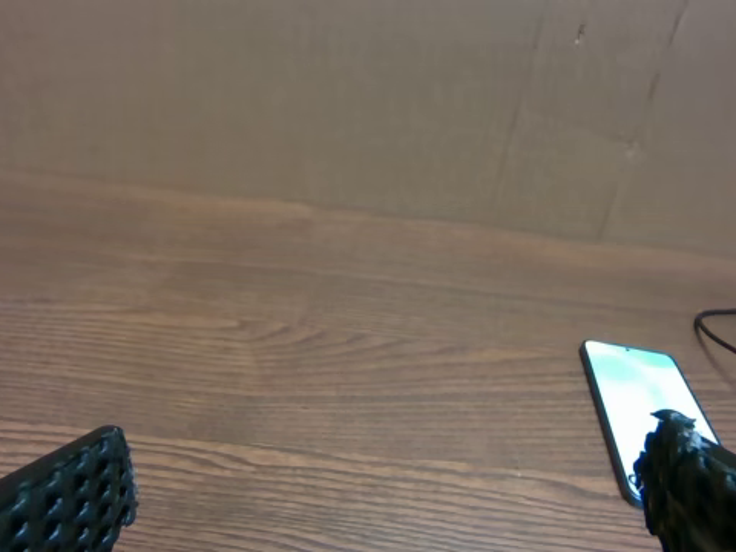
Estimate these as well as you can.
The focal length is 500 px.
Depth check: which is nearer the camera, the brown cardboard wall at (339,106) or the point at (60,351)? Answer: point at (60,351)
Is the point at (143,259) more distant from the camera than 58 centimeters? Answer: no
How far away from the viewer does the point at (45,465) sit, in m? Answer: 0.075
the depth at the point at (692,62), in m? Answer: 0.534
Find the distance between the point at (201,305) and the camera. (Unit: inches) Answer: 16.2
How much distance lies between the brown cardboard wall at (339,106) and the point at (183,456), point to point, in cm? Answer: 41.5
